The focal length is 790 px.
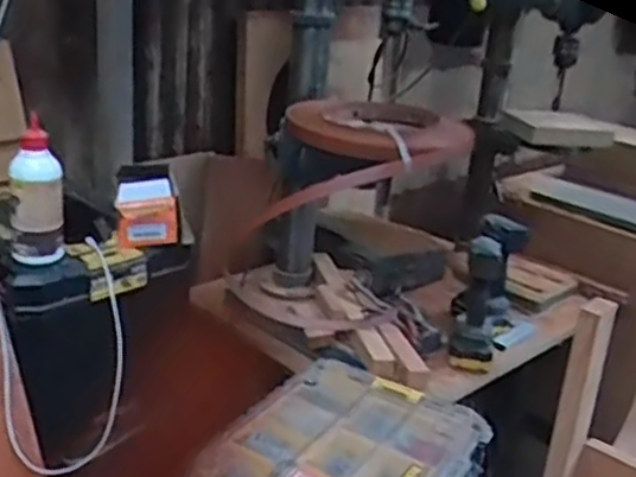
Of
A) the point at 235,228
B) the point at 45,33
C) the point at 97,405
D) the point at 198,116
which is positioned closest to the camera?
the point at 97,405

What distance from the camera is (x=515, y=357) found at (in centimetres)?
155.9

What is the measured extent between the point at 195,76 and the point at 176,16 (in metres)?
0.14

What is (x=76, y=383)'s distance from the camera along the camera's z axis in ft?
3.94

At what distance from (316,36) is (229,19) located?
361mm

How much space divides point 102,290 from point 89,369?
5.39 inches

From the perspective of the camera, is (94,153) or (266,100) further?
(266,100)

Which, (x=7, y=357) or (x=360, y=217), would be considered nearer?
(x=7, y=357)

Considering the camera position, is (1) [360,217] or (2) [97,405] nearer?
(2) [97,405]

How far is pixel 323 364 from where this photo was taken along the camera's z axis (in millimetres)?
1350

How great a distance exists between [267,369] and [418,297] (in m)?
0.42

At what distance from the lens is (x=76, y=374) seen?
1.19m

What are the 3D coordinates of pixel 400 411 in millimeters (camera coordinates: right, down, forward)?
(127, 267, 1222)

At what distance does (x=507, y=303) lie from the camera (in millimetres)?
1628

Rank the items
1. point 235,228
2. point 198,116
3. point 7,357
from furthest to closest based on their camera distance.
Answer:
point 198,116 → point 235,228 → point 7,357

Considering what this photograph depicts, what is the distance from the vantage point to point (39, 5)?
155.5 centimetres

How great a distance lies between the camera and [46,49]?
157.3 cm

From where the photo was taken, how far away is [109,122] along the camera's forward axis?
1.58m

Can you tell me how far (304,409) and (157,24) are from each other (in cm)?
98.0

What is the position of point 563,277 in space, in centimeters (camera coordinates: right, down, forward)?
(55.7, 8.8, 180.6)

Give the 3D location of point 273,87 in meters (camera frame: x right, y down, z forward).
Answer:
(-0.103, -0.350, 1.822)

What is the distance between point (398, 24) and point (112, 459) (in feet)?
3.15

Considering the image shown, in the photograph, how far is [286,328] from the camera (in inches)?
57.65
